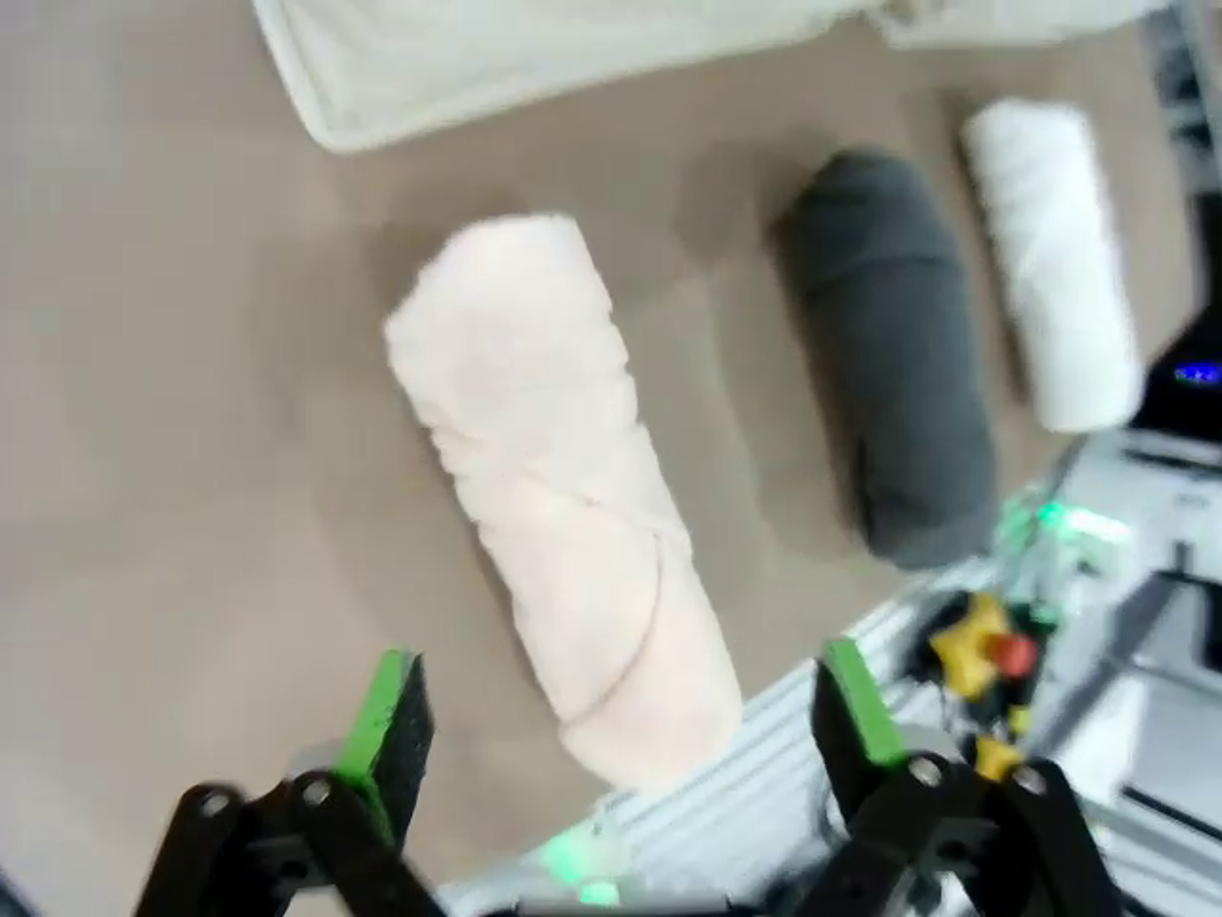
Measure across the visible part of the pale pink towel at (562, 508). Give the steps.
Real span ≈ 6.8 cm
Endpoints: (482, 544), (659, 466)
Apparent span = √((659 − 482)² + (544 − 466)²) = 193 px
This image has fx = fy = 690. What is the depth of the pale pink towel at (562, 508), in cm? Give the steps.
Distance = focal length × real span ÷ apparent span = 690 × 6.8 ÷ 193 = 24.3 cm
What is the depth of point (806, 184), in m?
0.33
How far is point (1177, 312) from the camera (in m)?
0.57
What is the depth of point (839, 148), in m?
0.34
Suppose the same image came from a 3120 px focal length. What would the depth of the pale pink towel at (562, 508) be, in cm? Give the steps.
Distance = focal length × real span ÷ apparent span = 3120 × 6.8 ÷ 193 = 109.9 cm
